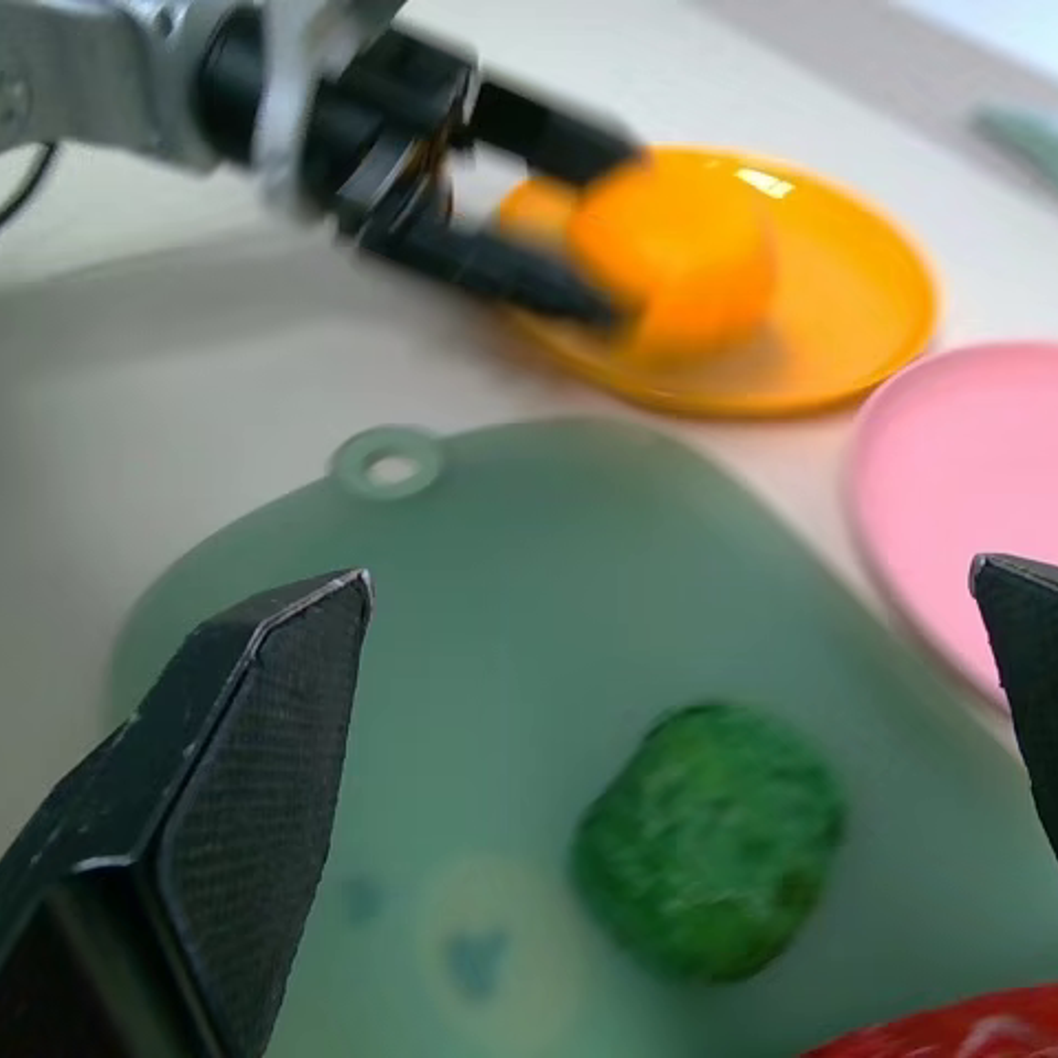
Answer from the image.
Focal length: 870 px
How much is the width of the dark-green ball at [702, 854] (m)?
0.048m
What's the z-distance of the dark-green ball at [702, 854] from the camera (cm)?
17.7cm
